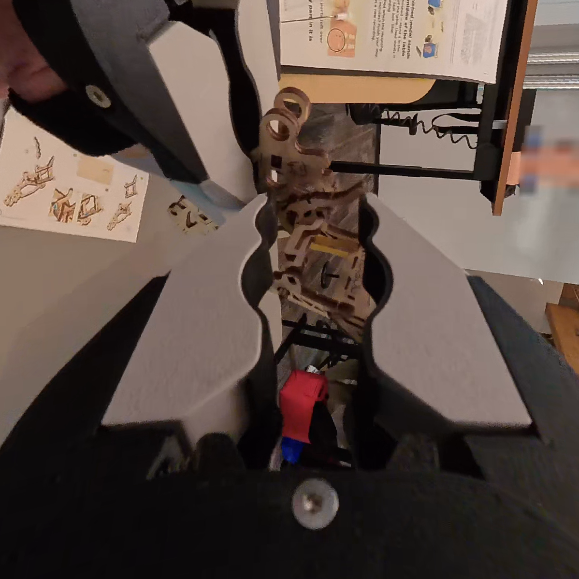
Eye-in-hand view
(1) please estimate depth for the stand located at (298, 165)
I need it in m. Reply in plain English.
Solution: The camera sees the stand located at (298, 165) at a depth of 0.135 m.
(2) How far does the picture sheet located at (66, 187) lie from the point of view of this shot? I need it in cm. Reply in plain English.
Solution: The range from the camera to the picture sheet located at (66, 187) is 38.7 cm.
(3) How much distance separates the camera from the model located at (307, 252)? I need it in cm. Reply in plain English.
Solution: From where the picture was taken, the model located at (307, 252) is about 14.1 cm away.
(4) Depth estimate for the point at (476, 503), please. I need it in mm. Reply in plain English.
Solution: From the lens, the point at (476, 503) is about 52 mm away.
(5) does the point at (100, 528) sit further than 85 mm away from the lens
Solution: nope
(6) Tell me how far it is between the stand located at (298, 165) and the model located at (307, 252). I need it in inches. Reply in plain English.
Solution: The distance separating the stand located at (298, 165) and the model located at (307, 252) is roughly 1.2 in.
